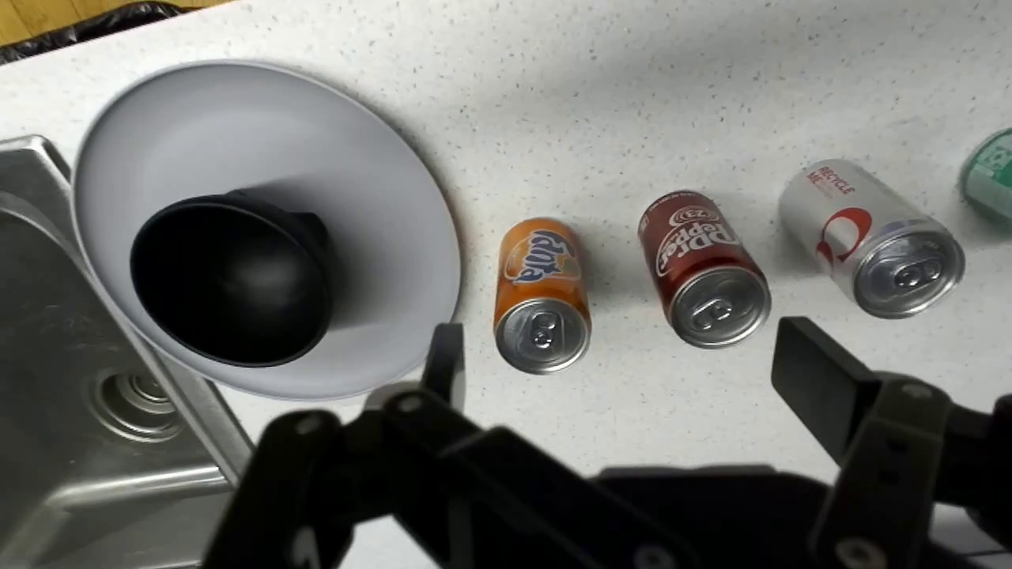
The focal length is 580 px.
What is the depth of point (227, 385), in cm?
46.4
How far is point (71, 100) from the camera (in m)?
0.369
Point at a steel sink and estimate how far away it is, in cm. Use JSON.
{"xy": [47, 396], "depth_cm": 67.5}
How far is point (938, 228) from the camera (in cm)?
28.8
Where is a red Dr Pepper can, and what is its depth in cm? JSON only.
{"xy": [699, 257], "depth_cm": 31.3}
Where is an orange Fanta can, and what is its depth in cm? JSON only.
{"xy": [541, 288], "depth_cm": 32.0}
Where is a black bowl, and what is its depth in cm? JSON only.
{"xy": [230, 280], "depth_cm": 39.7}
